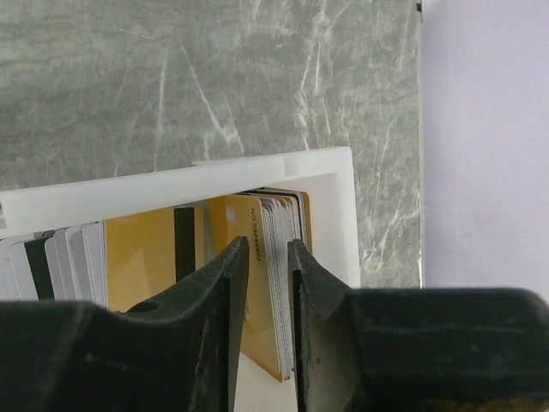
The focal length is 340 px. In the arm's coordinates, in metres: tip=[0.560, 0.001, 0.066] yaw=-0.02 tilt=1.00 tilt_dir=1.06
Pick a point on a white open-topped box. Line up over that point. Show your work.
White open-topped box: pixel (138, 195)
Going straight down, the gripper lands at: (273, 241)
Gap right in the image: about -0.060 m
Gap up in the image: about 0.021 m
Image right, in the arm's axes = (cos(yaw), sin(yaw)) = (cos(-0.02), sin(-0.02)) = (1.000, -0.020)
Image up, in the arm's axes = (-sin(yaw), cos(yaw)) = (0.020, 1.000)
Move = gap right * image right + gap up * image up = -0.060 * (1.000, -0.020) + 0.021 * (0.020, 1.000) = (-0.060, 0.022) m
Target = tip + move = (0.560, 0.001) + (-0.060, 0.022) = (0.500, 0.023) m
Length of the move = sqrt((-0.060)^2 + 0.022^2) = 0.064 m
Lined up before the move (within 0.02 m)? 0.064 >= 0.02, so no
